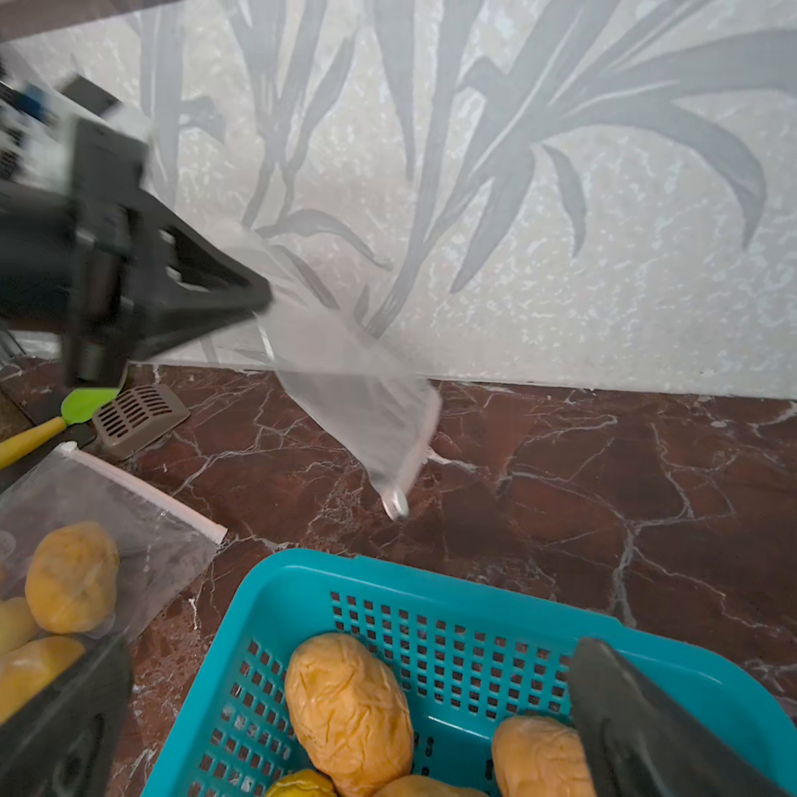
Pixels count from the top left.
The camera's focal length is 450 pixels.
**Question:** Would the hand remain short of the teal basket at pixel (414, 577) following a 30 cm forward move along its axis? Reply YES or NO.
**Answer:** NO

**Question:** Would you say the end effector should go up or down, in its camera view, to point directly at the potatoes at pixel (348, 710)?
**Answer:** Down

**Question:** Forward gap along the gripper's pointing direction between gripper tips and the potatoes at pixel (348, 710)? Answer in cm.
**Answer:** 8.7 cm

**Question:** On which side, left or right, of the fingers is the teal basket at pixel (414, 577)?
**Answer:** Right

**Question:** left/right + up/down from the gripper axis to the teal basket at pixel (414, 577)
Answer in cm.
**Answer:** 3.7 cm to the right, 10.9 cm down

